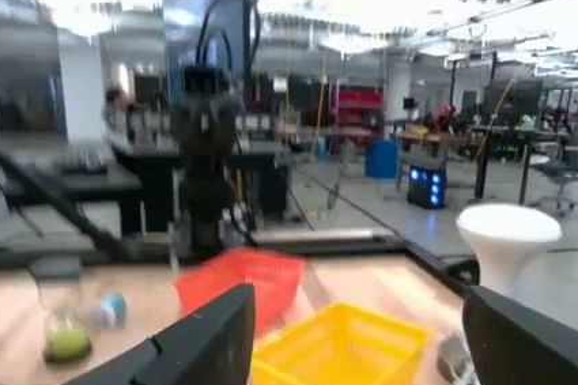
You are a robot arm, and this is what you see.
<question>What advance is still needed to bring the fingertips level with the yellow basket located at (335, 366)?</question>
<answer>approx. 285 mm</answer>
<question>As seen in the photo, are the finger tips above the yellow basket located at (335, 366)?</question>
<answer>yes</answer>
